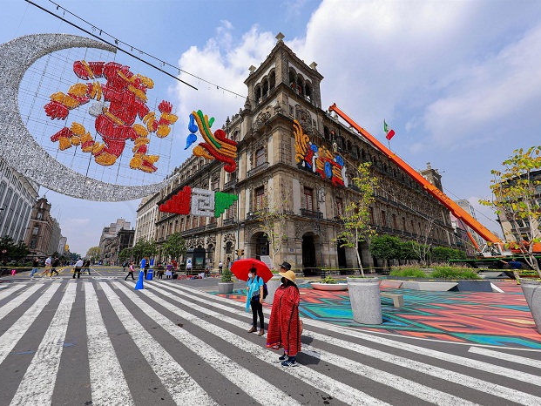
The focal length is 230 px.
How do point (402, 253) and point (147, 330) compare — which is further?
point (402, 253)

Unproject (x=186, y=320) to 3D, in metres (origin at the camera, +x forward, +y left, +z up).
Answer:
(6.41, 2.36, -3.28)

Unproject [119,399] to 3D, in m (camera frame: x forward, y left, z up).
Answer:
(2.60, 1.74, -2.26)

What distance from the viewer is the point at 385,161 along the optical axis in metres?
41.1

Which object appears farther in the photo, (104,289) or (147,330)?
(104,289)

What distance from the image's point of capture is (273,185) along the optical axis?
22838mm

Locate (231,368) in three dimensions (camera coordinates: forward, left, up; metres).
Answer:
(3.54, 0.61, -2.52)

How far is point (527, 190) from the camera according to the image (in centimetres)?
618

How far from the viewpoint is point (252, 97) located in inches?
1191

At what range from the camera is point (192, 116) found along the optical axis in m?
15.4

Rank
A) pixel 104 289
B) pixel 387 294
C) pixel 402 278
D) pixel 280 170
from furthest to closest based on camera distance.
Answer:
1. pixel 280 170
2. pixel 402 278
3. pixel 104 289
4. pixel 387 294

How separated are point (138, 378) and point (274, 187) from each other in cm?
1991

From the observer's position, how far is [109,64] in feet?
31.6

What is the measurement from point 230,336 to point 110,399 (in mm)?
2715

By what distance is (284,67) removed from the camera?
26.8m

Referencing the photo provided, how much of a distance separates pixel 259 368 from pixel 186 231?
33.2m

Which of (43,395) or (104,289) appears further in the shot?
(104,289)

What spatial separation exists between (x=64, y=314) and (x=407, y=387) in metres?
8.84

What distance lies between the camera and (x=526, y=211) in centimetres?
600

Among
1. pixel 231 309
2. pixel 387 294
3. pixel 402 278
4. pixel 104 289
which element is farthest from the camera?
pixel 402 278

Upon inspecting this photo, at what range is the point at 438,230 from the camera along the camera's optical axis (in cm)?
4913

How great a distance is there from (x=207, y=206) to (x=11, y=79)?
15154mm

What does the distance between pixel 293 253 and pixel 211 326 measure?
1571 cm
